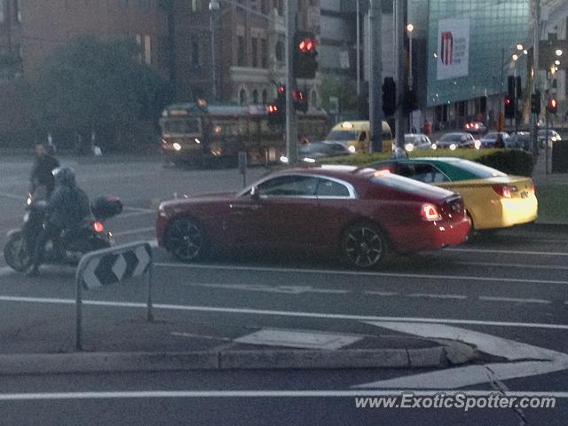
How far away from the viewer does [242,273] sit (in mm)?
14836

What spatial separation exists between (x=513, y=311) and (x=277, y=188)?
193 inches

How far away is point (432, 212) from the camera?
14.8 meters

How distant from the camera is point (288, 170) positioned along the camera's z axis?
1562 centimetres

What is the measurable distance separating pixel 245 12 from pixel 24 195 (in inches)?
1651

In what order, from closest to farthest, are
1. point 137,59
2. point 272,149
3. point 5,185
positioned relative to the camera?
point 5,185 < point 272,149 < point 137,59

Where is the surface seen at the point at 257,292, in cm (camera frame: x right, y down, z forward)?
(-32, 98, 1320)

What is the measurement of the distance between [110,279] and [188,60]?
64721 millimetres

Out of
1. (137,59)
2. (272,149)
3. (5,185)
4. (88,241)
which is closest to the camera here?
(88,241)

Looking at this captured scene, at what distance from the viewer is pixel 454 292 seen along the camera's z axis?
13.1 metres

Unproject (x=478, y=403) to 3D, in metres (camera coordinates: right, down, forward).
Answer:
(1.43, 1.39, 7.82)

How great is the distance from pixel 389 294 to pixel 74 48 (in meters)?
55.3

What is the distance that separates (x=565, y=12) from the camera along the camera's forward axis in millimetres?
70812

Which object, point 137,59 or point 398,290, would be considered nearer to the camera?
point 398,290

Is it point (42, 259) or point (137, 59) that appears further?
point (137, 59)

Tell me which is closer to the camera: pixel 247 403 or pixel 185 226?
pixel 247 403

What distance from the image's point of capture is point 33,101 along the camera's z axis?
2616 inches

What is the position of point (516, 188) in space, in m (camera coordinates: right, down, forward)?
(3.95, -0.42, 18.19)

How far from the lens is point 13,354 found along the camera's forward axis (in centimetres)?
905

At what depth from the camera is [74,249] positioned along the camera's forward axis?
14367 millimetres

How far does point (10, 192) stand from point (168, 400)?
25876 mm

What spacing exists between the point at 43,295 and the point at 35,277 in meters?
1.52

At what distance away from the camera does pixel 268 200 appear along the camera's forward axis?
15430 mm
